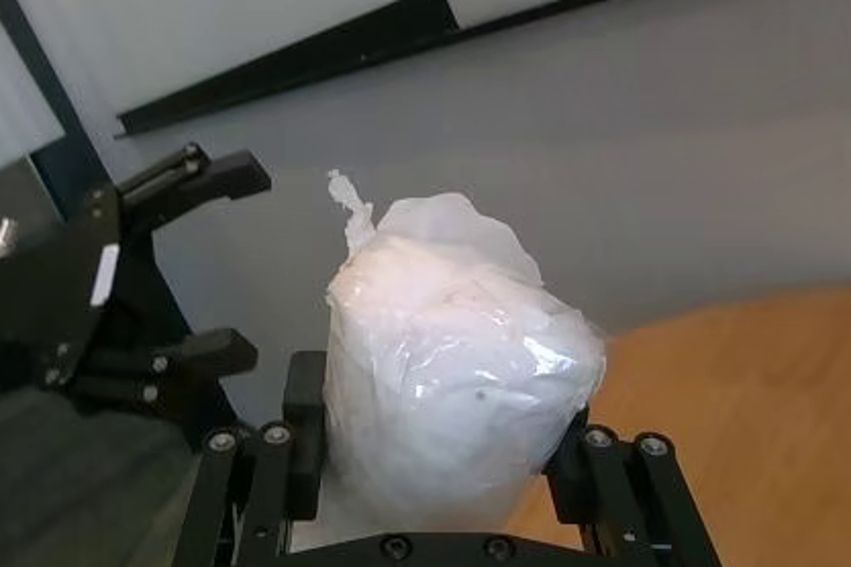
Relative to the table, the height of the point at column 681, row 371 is 0.0 cm.
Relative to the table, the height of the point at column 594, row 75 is 18.2 cm.
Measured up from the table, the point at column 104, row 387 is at 24.0 cm.
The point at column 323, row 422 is 24.9 cm above the table.
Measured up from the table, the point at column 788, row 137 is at 10.7 cm.
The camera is 31.1 cm above the table.
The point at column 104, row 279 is 26.8 cm above the table.
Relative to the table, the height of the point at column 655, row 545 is 21.9 cm.
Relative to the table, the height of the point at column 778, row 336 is 0.0 cm.
